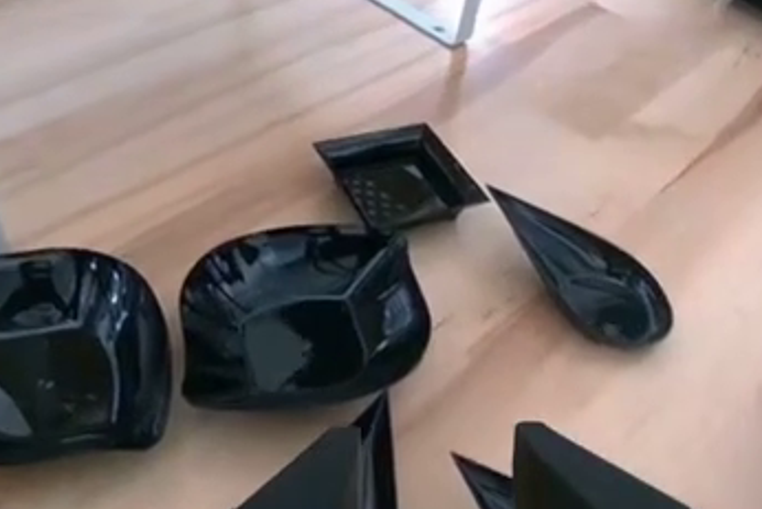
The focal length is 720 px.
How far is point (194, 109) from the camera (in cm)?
37.2
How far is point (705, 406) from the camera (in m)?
0.29
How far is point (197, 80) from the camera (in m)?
0.39
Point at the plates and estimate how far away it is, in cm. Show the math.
Position in the image: (307, 311)
Opposite edges: (181, 320), (428, 312)
Size in pixels = √((428 - 181)² + (320 - 312)²) = 247 px
Real size ≈ 9.0 cm
Depth = focal length · real size / size in pixels = 720 · 9.0 / 247 = 26.2 cm
